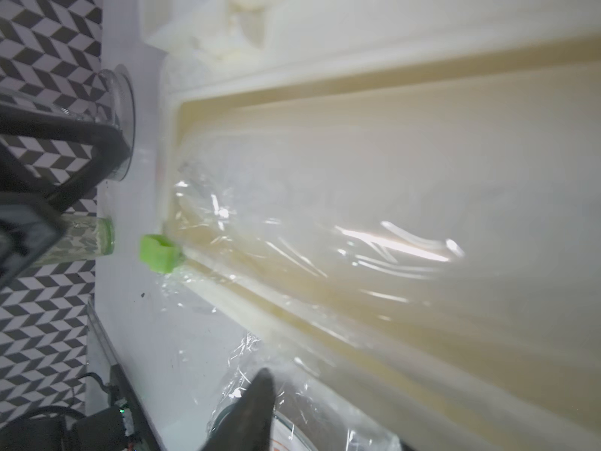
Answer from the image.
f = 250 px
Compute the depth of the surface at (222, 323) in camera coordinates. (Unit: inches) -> 8.3 in
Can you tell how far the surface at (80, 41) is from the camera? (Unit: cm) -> 45.4 cm
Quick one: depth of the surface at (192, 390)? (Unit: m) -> 0.250 m
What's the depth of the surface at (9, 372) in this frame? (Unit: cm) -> 51.6 cm
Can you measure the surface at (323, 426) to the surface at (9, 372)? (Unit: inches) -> 28.2 in
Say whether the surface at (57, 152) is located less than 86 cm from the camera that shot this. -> yes
